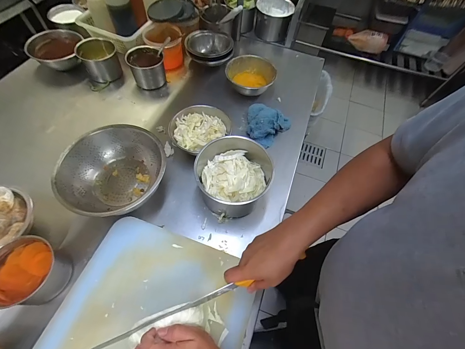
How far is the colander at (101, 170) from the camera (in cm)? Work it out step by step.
Edges: (53, 170), (165, 170)
Actual span ≈ 26.8 cm
Span in the image = 165 − 53 = 112 px
Focal length ≈ 230 px
Distance from the camera = focal length × actual span / span in the image = 230 × 26.8 / 112 = 55.0 cm
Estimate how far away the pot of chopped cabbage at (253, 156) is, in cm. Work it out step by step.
Edges: (233, 135), (233, 218)
Actual span ≈ 20.3 cm
Span in the image = 218 − 135 = 83 px
Distance from the camera = focal length × actual span / span in the image = 230 × 20.3 / 83 = 56.3 cm
